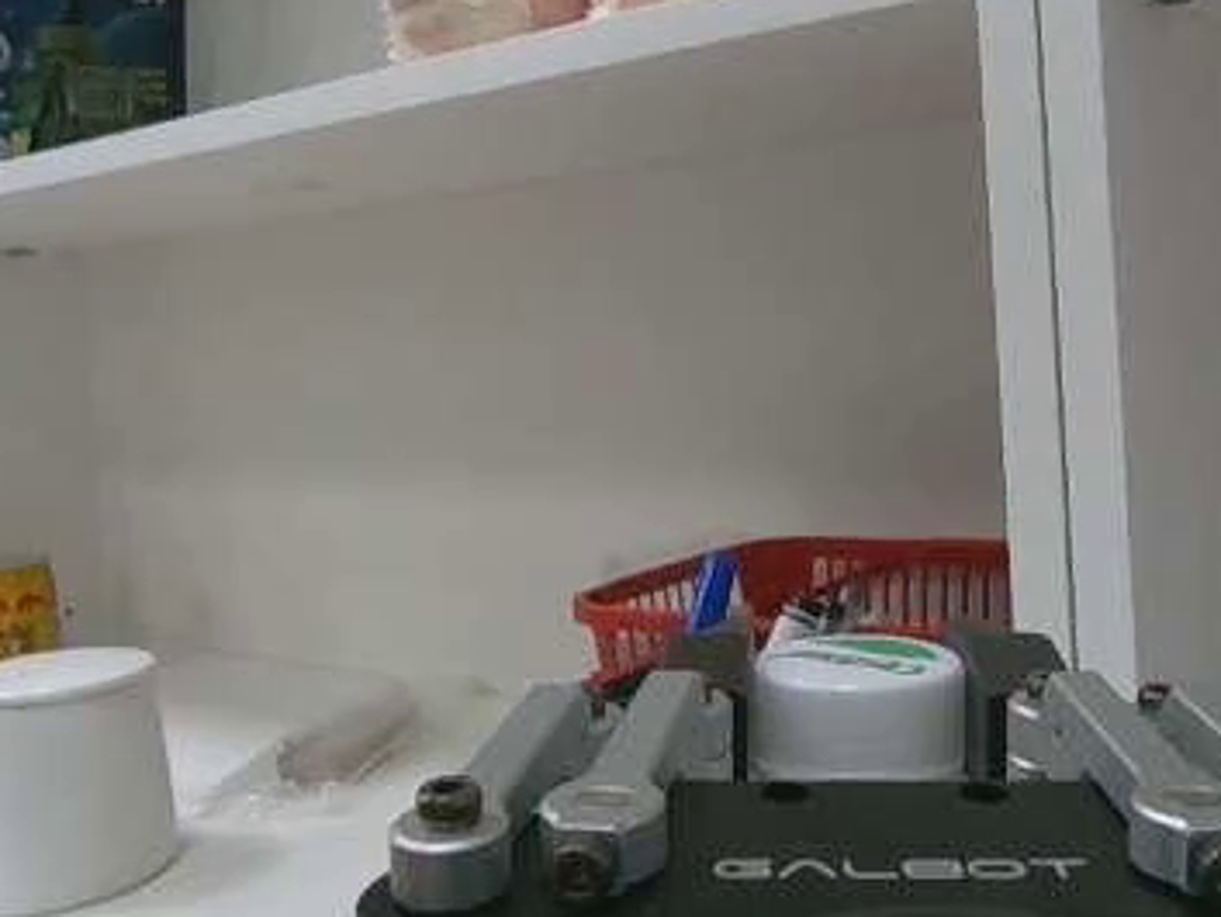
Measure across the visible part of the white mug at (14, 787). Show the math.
Physical size: about 10.6 cm
Edges: (2, 663), (27, 911)
Size in pixels = sqrt((27 - 2)^2 + (911 - 663)^2) = 249 px
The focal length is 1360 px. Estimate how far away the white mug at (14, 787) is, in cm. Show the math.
Distance = focal length * physical size / size in pixels = 1360 * 10.6 / 249 = 57.9 cm
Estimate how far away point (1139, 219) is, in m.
0.40
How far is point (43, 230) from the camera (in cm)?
94.2
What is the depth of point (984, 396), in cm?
67.4
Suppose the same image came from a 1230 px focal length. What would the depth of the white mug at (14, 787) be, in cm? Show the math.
Distance = focal length * physical size / size in pixels = 1230 * 10.6 / 249 = 52.4 cm
